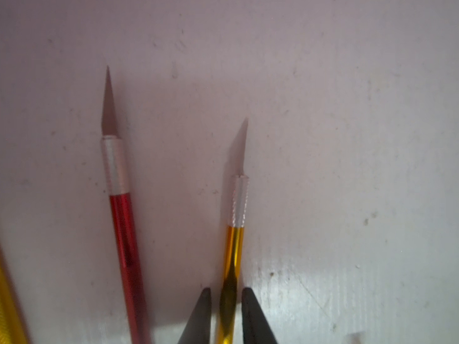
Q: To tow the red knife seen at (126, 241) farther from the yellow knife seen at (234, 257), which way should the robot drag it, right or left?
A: left
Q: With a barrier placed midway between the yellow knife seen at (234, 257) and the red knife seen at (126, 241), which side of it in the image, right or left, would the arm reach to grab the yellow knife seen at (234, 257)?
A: right
